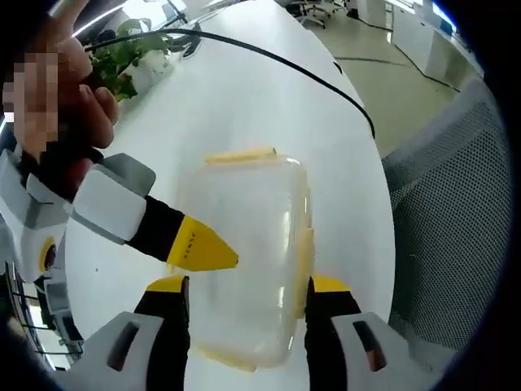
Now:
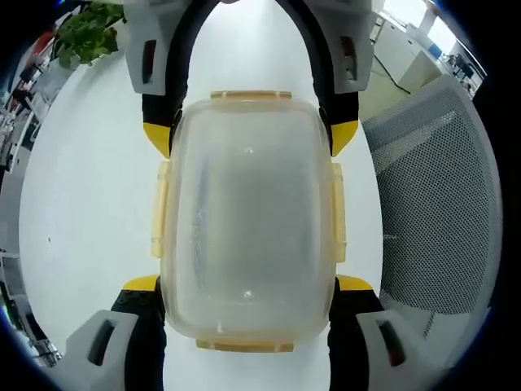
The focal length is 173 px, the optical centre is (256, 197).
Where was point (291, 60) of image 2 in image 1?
[301, 92]
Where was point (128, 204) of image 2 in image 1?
hidden
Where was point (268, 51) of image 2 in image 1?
[275, 84]
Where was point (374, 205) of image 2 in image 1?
[383, 266]
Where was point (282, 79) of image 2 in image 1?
[291, 122]
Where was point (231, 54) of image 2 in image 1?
[239, 95]
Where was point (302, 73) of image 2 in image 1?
[312, 109]
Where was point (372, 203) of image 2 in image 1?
[382, 263]
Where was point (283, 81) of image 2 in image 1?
[292, 125]
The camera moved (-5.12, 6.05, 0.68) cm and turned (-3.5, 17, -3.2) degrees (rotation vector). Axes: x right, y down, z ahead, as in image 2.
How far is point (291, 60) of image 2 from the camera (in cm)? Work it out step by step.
In image 1: (301, 92)
Lens distortion: too large to triangulate
Depth ≈ 22.9 cm
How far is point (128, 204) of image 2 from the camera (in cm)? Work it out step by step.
In image 1: hidden, so can't triangulate
Depth ≈ 17.2 cm
